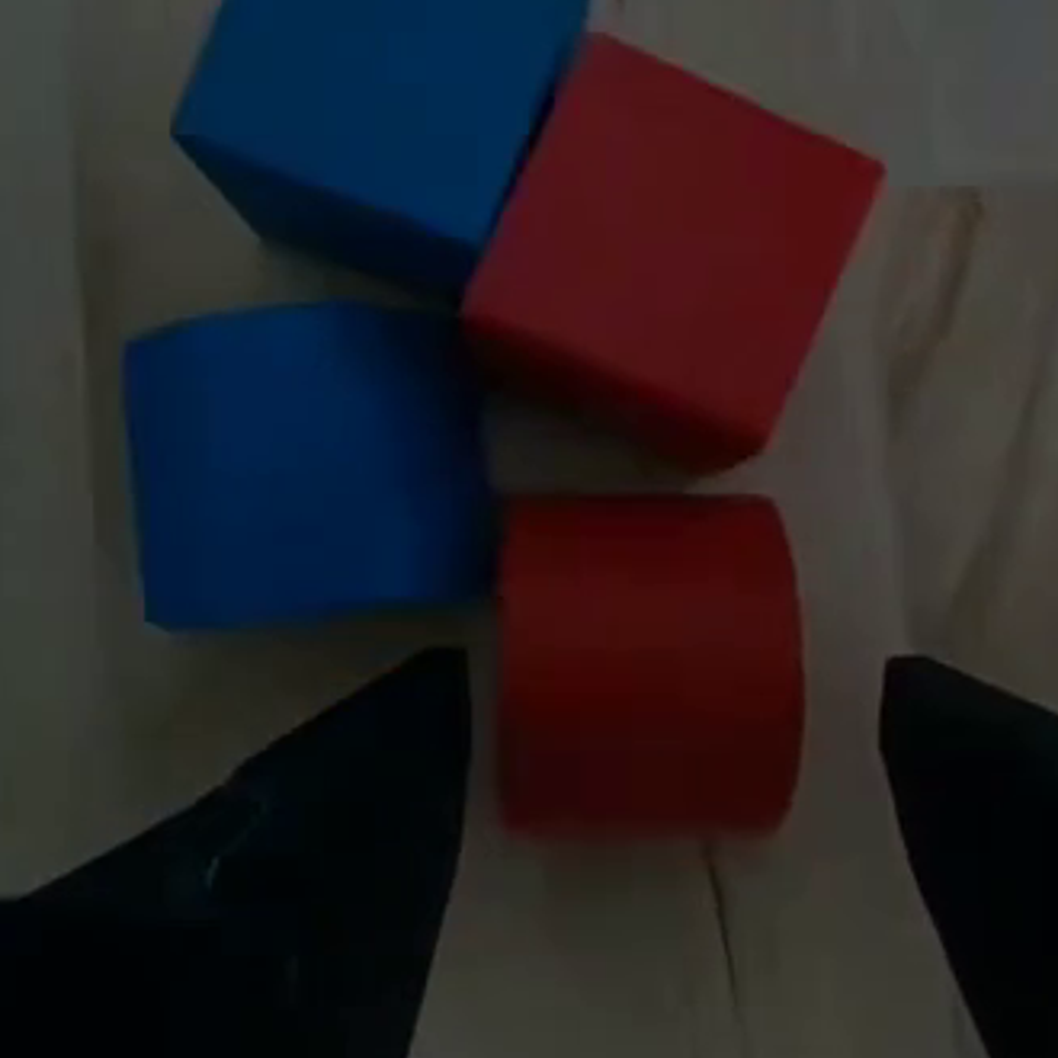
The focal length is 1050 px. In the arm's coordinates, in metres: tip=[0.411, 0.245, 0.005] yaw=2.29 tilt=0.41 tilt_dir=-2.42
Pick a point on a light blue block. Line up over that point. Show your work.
Light blue block: at (392, 30)
Spot straight below the gripper: (692, 693)
Gap right in the image ≈ -0.030 m
Gap up in the image ≈ 0.064 m
Image right, in the arm's axes = (cos(yaw), sin(yaw)) = (cos(2.29), sin(2.29)) = (-0.659, 0.752)
Image up, in the arm's axes = (-sin(yaw), cos(yaw)) = (-0.752, -0.659)
Move = gap right × image right + gap up × image up = -0.030 × (-0.659, 0.752) + 0.064 × (-0.752, -0.659) = (-0.028, -0.065) m
Target = tip + move = (0.411, 0.245) + (-0.028, -0.065) = (0.383, 0.180) m
Distance to move = √((-0.028)² + (-0.065)²) = 0.071 m
Lined up already (within 0.02 m)? 0.071 ≥ 0.02, so no
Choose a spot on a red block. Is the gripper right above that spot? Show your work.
Red block: at (655, 280)
Spot straight below the gripper: (692, 693)
Gap right in the image ≈ -0.005 m
Gap up in the image ≈ 0.040 m
Image right, in the arm's axes = (cos(yaw), sin(yaw)) = (cos(2.29), sin(2.29)) = (-0.659, 0.752)
Image up, in the arm's axes = (-sin(yaw), cos(yaw)) = (-0.752, -0.659)
Move = gap right × image right + gap up × image up = -0.005 × (-0.659, 0.752) + 0.040 × (-0.752, -0.659) = (-0.027, -0.030) m
Target = tip + move = (0.411, 0.245) + (-0.027, -0.030) = (0.384, 0.215) m
Distance to move = √((-0.027)² + (-0.030)²) = 0.040 m
Lined up (within 0.02 m)? 0.040 ≥ 0.02, so no
